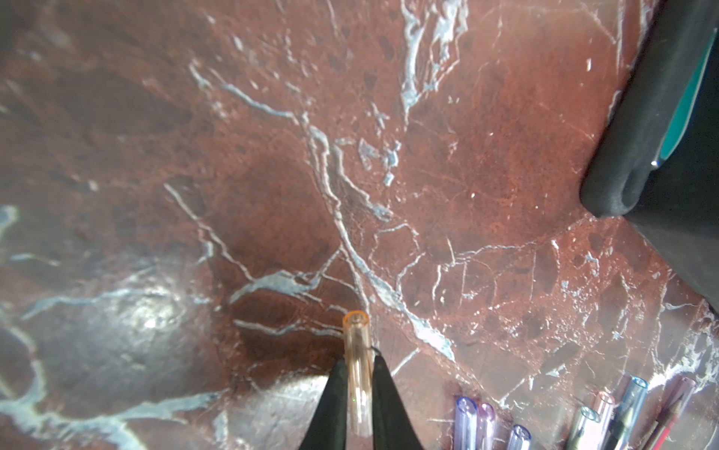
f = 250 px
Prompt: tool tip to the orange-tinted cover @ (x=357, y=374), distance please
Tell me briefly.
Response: The orange-tinted cover @ (x=357, y=374) lies roughly 0.4 cm from the fingertips.

